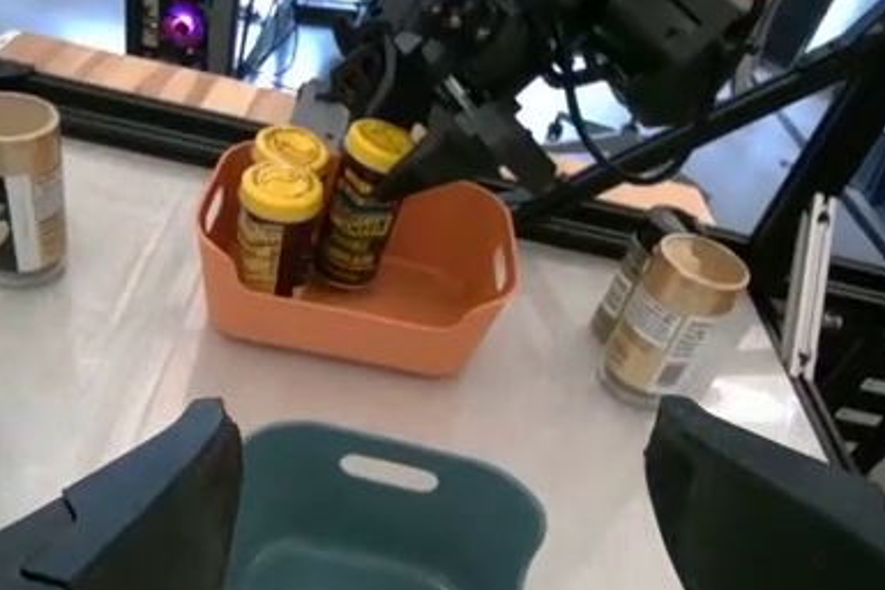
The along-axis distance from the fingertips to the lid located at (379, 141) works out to 38.8 centimeters.
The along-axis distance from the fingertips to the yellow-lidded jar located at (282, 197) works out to 33.2 centimeters.
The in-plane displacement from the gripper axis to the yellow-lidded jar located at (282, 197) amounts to 6.4 centimeters left and 3.1 centimeters down.
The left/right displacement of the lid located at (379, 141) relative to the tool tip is 0.8 centimeters left.
